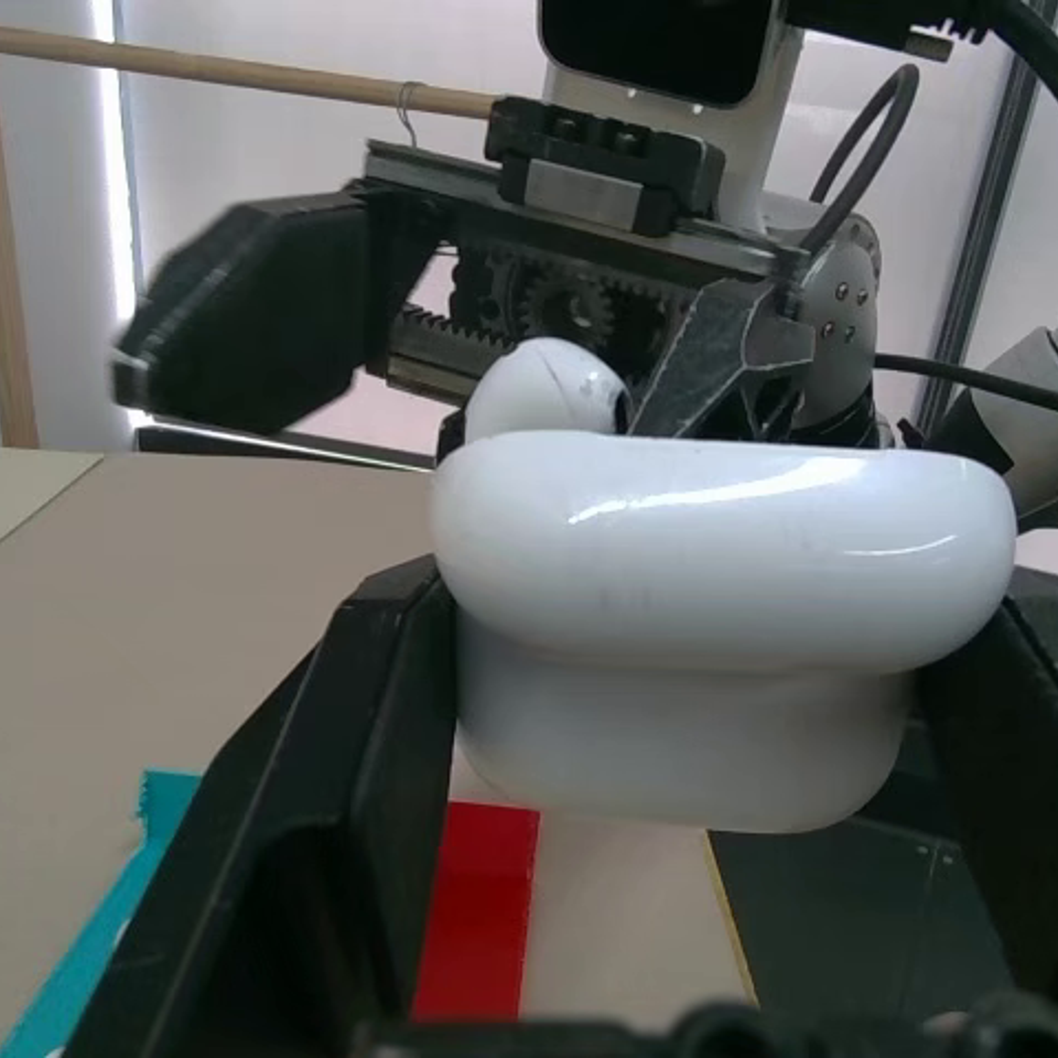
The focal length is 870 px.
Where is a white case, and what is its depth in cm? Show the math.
Location: (713, 631)
Edge pixels: (454, 600), (947, 656)
Span in pixels = √((947 - 454)² + (656 - 600)²) = 496 px
Physical span ≈ 4.5 cm
Distance = focal length · physical span / span in pixels = 870 · 4.5 / 496 = 7.9 cm
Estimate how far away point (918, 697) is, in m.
0.095
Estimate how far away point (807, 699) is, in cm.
8.8
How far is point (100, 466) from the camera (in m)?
0.695
